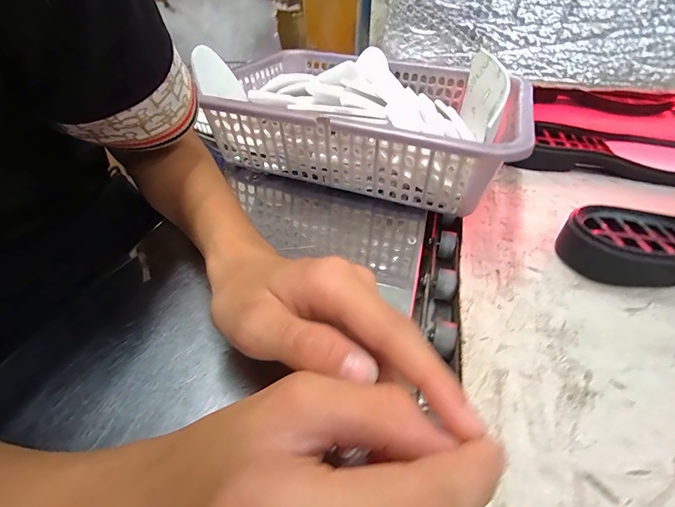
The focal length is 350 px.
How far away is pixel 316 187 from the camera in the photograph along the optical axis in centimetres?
36.8

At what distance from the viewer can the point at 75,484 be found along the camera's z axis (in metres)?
0.118

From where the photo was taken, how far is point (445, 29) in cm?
42.2

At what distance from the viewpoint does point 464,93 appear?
43.5 centimetres

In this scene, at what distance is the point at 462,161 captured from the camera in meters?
0.274

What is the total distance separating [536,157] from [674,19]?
17.1 centimetres

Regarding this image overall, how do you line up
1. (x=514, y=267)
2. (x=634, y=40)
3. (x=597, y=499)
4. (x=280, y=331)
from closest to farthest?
1. (x=280, y=331)
2. (x=597, y=499)
3. (x=514, y=267)
4. (x=634, y=40)

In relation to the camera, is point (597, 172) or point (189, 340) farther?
point (597, 172)

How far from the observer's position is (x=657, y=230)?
1.044ft

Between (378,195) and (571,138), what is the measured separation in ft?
1.069

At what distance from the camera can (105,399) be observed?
0.190 metres

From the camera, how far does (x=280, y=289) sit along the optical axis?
162 mm

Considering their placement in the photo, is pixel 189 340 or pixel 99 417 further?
pixel 189 340

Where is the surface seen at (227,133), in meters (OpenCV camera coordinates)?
(-0.112, -0.122, 0.353)

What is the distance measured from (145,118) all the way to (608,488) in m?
0.354

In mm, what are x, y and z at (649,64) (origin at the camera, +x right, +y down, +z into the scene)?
(332, -201, 369)

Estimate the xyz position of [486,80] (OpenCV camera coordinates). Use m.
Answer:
(0.164, -0.191, 0.382)

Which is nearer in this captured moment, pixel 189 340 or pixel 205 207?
pixel 189 340

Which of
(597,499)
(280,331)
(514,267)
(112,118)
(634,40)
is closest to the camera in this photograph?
(280,331)

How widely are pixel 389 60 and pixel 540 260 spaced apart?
314 mm

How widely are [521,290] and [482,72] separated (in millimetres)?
249

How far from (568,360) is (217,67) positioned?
41.9 cm

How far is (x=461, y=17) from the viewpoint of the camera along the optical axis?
411 mm
